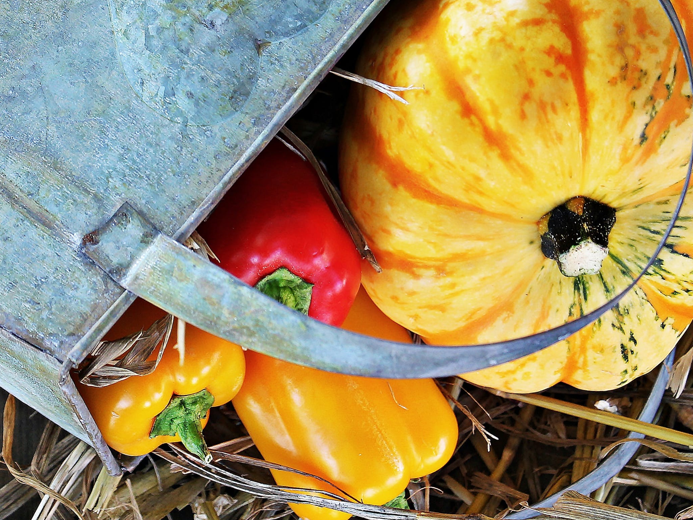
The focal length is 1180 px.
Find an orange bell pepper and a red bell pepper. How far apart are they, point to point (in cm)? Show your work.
Orange bell pepper: at (345, 423), depth ~ 46.2 cm
Red bell pepper: at (285, 237), depth ~ 41.9 cm
Offset across the image ~ 7.8 cm
Depth offset = 46.2 - 41.9 = 4.3 cm
Straight-line distance = sqrt(offset across the image**2 + depth offset**2) = sqrt(7.8**2 + 4.3**2) = 8.9 cm
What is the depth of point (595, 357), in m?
0.432
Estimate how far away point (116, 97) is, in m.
0.365
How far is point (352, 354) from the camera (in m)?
0.326
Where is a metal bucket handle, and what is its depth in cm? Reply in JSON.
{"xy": [322, 340], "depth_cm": 32.7}
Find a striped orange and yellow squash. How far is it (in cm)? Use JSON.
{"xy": [567, 157], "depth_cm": 38.4}
